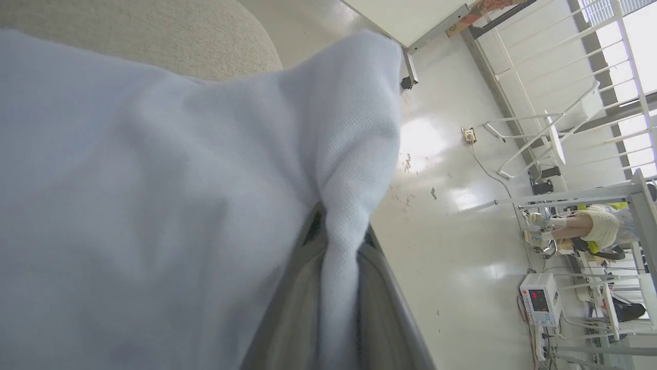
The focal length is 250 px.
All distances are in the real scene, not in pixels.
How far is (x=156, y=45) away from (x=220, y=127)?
13.0cm

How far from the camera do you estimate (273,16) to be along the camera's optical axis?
0.856 metres

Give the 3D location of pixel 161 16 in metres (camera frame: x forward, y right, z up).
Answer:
(0.197, -0.134, 0.134)

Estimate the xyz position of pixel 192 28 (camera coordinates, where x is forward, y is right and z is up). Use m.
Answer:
(0.214, -0.119, 0.134)

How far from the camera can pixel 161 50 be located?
187 mm

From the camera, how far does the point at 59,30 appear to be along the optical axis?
0.470ft

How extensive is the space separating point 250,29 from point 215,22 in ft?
0.161

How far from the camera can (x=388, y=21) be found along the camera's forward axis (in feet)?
3.534

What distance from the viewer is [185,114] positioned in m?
0.118

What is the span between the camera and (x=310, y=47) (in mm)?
924

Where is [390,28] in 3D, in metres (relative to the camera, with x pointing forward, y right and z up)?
(1.110, 0.271, 0.689)

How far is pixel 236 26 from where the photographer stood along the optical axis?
0.851ft

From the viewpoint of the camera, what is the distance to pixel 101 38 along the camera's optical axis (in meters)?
0.160

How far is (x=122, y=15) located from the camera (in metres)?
0.174
